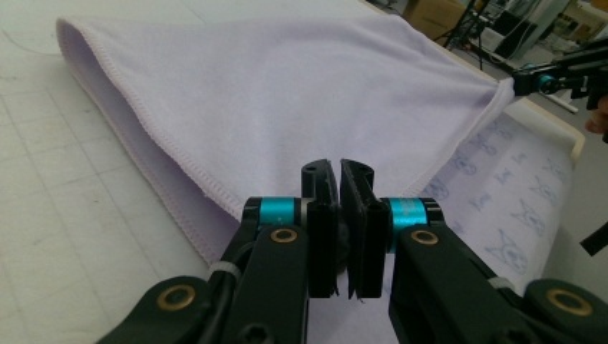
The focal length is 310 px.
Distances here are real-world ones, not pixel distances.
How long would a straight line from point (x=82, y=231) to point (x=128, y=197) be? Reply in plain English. About 0.9 in.
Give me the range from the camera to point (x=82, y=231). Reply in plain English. Depth: 5.0 in.
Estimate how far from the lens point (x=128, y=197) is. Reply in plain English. 5.6 in.
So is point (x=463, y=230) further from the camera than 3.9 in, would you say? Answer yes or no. yes
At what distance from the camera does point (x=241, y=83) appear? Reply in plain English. It's 8.6 in away.
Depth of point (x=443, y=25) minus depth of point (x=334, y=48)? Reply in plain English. It's 86.9 in deeper.
